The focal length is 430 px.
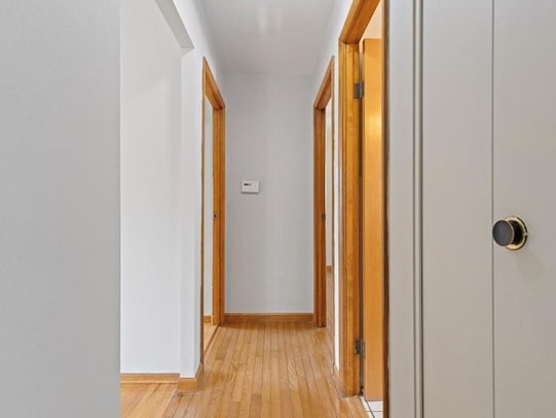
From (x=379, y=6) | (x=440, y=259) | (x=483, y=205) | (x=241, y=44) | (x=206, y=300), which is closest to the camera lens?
(x=483, y=205)

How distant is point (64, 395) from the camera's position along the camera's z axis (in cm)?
95

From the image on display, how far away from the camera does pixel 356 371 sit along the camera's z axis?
8.16 feet

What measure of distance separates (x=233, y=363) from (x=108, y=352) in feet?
6.48

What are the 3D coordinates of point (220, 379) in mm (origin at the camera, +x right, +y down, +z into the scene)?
(-372, 1097, 2759)

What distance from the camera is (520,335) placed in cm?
81

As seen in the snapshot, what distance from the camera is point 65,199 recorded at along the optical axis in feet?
3.14

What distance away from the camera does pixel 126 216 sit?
2.68 m

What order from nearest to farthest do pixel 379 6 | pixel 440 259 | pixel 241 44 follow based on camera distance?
pixel 440 259 → pixel 379 6 → pixel 241 44

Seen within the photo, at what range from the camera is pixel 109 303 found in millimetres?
1233

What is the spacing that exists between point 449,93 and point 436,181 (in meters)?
0.23

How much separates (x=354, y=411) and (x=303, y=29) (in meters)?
2.66

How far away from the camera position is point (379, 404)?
2370 mm

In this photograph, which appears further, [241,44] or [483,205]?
[241,44]

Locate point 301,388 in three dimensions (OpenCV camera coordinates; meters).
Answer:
(0.14, 1.09, 2.60)

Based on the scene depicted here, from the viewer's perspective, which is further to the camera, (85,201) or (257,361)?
(257,361)

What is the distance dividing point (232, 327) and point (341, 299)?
1.77m

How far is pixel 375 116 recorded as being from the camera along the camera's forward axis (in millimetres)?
2454

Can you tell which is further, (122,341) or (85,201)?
(122,341)

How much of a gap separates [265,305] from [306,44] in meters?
2.45

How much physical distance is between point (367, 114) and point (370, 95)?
0.11 meters

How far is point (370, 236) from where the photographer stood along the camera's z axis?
246 cm

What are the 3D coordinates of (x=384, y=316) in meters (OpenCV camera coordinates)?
(0.39, 0.39, 1.57)
